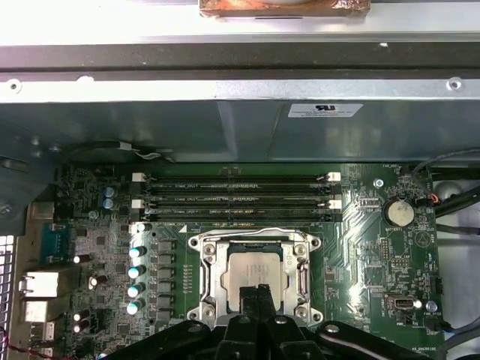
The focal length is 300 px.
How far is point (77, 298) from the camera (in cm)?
22.9
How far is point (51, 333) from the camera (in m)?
0.212
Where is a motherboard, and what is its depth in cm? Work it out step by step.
Position in the image: (136, 226)
Edge pixels: (43, 263), (437, 256)
Size in the image = √((437 - 43)² + (263 - 256)²) = 394 px
Physical size ≈ 30.3 cm
Distance = focal length × physical size / size in the image = 300 × 30.3 / 394 = 23.1 cm
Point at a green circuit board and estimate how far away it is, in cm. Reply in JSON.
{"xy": [369, 260], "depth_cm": 22.9}
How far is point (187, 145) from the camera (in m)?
0.197
